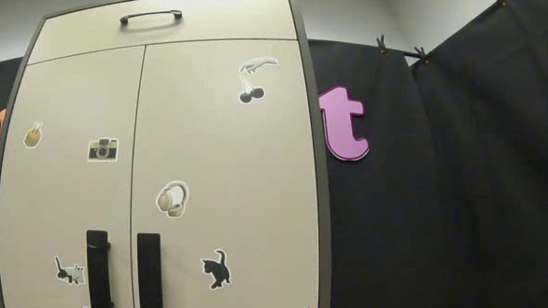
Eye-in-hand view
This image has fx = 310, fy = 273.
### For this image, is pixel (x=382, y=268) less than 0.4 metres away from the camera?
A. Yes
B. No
B

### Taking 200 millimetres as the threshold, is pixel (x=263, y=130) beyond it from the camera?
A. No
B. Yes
B

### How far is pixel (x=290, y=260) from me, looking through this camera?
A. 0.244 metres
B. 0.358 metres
B

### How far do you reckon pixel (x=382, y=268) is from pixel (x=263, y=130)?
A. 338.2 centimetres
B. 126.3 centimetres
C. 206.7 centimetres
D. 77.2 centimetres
D

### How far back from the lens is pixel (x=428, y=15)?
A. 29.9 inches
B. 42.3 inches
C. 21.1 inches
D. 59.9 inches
D

